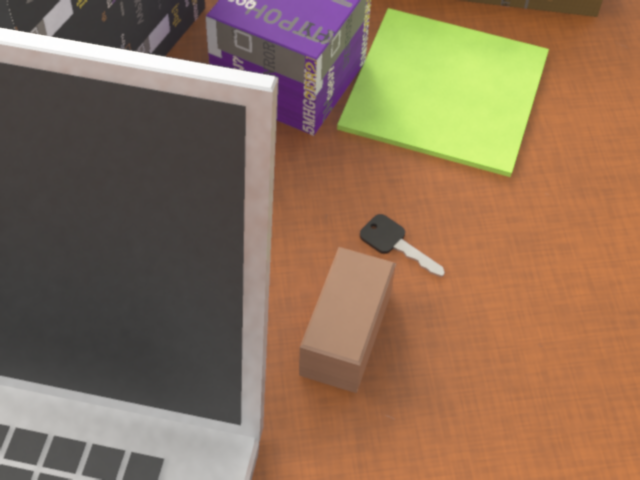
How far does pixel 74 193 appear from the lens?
16.42 inches

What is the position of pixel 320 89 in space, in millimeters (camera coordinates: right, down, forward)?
(0, -85, 613)

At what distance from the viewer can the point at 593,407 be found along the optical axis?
21.34 inches

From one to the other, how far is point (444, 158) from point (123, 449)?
25.2 centimetres

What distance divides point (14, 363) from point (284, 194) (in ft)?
0.598

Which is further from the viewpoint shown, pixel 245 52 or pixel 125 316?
pixel 245 52

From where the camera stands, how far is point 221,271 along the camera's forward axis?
432mm

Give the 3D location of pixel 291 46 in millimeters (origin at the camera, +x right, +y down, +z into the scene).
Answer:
(-16, -106, 590)

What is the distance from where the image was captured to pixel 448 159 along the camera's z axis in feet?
2.070

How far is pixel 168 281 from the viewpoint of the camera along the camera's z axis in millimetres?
443

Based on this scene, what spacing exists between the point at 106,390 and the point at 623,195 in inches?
12.27

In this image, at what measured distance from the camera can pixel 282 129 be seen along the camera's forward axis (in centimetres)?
64.1

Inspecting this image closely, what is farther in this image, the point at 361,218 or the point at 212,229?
the point at 361,218

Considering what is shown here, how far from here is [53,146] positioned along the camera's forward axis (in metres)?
0.401

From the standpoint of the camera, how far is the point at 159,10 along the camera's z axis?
639 millimetres

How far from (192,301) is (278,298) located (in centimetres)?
12.8

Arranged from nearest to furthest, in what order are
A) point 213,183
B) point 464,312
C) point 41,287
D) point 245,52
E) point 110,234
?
point 213,183 → point 110,234 → point 41,287 → point 464,312 → point 245,52
